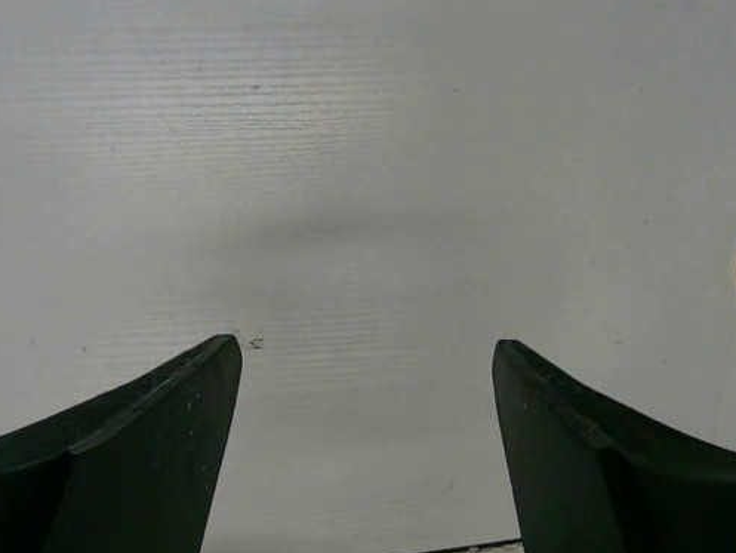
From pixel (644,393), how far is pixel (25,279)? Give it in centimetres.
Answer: 34.9 cm.
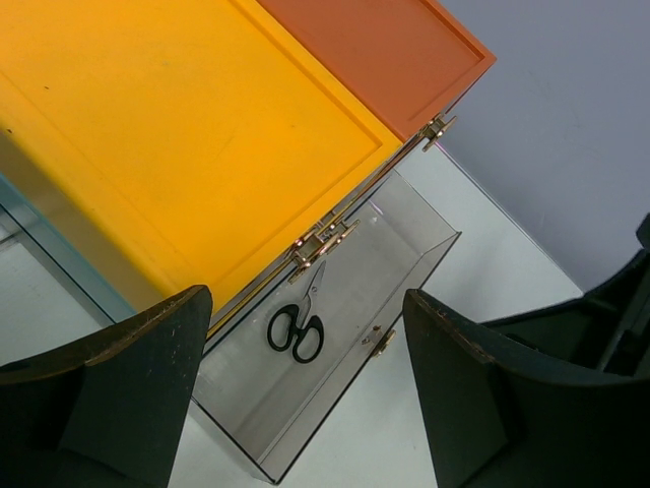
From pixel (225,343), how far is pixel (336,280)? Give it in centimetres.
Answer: 14.4 cm.
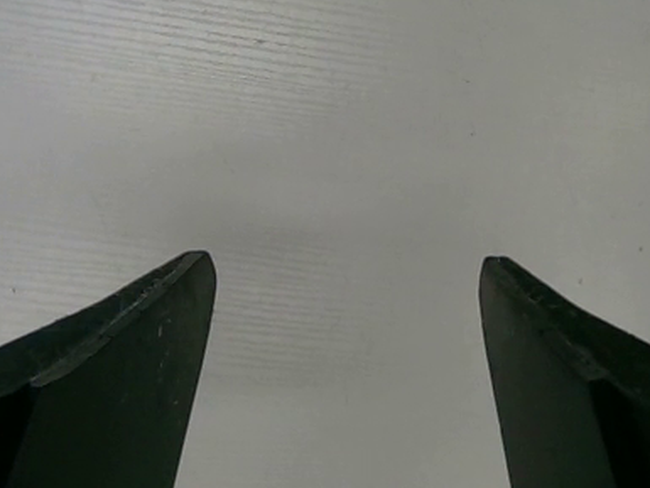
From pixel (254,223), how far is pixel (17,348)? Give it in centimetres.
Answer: 22.2 cm.
